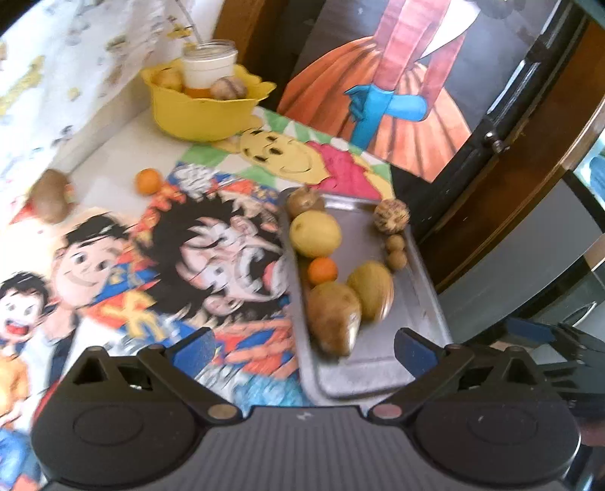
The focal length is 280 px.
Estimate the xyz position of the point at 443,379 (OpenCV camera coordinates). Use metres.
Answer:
(0.042, 0.036, 0.072)

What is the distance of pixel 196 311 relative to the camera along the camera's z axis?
24.7 centimetres

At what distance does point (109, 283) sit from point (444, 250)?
3.408 feet

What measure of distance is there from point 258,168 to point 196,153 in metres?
0.102

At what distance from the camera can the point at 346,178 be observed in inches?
19.86

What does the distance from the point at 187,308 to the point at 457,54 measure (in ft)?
2.923

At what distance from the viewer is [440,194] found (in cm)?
95.8

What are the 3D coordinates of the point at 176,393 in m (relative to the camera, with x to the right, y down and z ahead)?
(-0.035, 0.036, 0.065)

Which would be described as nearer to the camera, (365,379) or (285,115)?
(365,379)

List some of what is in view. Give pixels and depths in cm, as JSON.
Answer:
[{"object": "colourful cartoon-printed tablecloth", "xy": [189, 242], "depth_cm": 28.9}, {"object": "yellow plastic bowl", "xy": [204, 113], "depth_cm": 33.5}, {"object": "sticker", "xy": [90, 267], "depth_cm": 22.1}]

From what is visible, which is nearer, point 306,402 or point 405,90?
point 306,402

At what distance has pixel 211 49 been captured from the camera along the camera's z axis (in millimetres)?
303

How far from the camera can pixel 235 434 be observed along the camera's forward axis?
0.161ft

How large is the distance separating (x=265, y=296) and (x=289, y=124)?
40.7 cm

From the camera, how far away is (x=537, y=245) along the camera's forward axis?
0.564m

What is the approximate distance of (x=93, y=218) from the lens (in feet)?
0.831

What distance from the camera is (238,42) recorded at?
0.412m

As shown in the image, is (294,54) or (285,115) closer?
(294,54)
